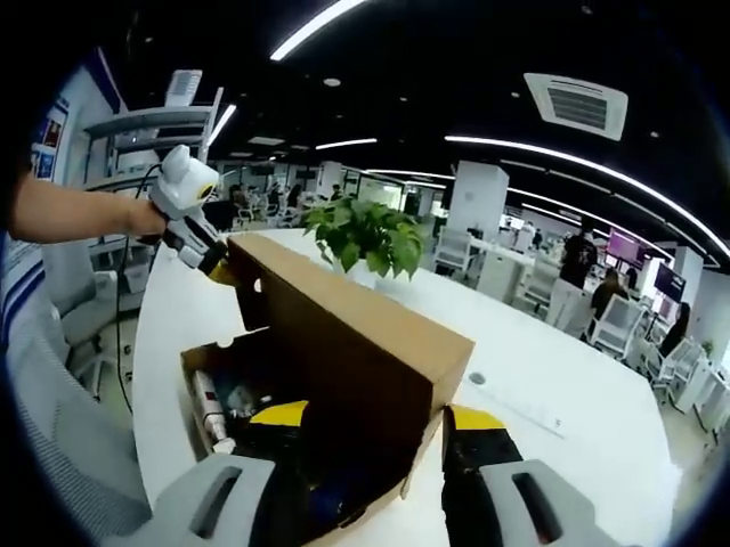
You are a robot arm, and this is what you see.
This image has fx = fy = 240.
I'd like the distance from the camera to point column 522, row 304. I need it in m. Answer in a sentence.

In this image, the depth of point column 522, row 304 is roughly 2.73 metres.

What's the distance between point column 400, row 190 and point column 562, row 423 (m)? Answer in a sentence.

The direct distance between point column 400, row 190 and point column 562, row 423 works out to 5.87 metres.

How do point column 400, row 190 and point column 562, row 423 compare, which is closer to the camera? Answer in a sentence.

Comparing how far point column 400, row 190 and point column 562, row 423 are from the camera, the nearer is point column 562, row 423.

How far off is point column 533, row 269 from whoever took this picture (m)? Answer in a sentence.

The depth of point column 533, row 269 is 2.50 metres.

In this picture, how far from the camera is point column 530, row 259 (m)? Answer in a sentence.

Point column 530, row 259 sits 2.86 metres from the camera.

